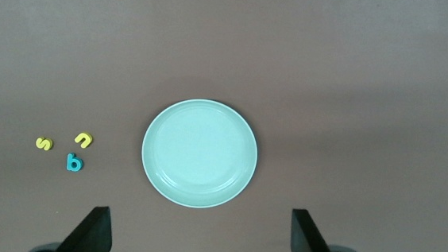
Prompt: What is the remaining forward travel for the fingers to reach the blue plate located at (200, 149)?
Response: approx. 0.381 meters

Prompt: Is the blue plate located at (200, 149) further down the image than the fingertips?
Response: no

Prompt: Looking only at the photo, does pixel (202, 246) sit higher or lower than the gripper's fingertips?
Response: lower

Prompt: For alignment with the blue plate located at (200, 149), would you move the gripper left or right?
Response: left

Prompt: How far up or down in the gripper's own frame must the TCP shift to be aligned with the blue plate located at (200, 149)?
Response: down: 0.067 meters

